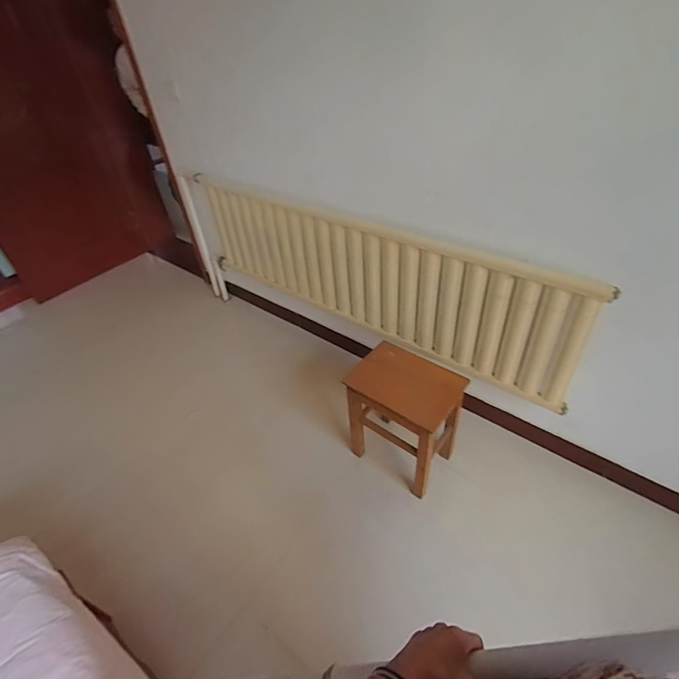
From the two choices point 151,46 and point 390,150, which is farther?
point 151,46

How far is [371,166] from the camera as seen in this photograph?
52.81 inches

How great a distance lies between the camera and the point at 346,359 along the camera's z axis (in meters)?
2.034

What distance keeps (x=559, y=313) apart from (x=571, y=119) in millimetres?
554

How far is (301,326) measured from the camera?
7.199 ft

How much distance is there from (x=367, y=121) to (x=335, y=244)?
1.590 ft

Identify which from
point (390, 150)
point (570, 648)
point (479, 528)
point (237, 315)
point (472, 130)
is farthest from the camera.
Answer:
point (237, 315)

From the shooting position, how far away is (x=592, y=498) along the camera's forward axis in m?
1.541

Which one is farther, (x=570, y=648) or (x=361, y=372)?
(x=361, y=372)

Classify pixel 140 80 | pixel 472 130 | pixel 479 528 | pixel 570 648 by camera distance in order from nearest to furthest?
pixel 570 648 < pixel 472 130 < pixel 479 528 < pixel 140 80

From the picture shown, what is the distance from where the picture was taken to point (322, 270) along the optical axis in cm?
176.2

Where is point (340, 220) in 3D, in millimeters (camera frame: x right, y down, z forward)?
(3, -466, 1512)

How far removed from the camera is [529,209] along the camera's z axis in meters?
1.073

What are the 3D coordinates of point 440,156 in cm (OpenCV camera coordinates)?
(31.3, -57.2, 119.1)

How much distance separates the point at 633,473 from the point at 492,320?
746 mm

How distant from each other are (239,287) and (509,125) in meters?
1.745

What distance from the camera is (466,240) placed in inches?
50.00

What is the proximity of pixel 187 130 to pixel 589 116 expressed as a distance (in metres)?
1.700

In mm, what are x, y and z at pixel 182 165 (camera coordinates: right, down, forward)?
(-809, -901, 2019)

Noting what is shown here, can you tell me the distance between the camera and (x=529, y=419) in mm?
1555

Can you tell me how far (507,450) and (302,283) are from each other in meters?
1.179

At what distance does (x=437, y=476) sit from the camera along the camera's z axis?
168.6cm

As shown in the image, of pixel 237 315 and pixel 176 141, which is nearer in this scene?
pixel 176 141
